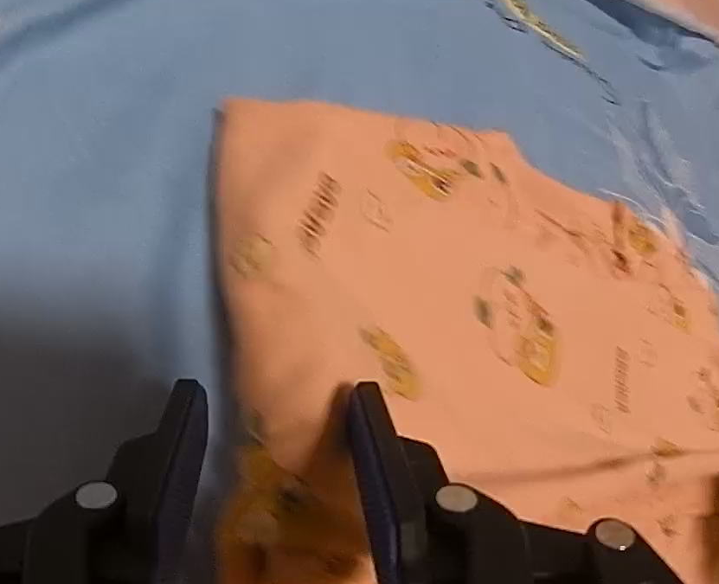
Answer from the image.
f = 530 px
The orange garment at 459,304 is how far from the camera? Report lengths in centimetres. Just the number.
19.3

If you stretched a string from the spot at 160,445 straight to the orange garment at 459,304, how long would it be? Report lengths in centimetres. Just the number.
12.8

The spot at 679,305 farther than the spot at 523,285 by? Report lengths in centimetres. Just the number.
7.6

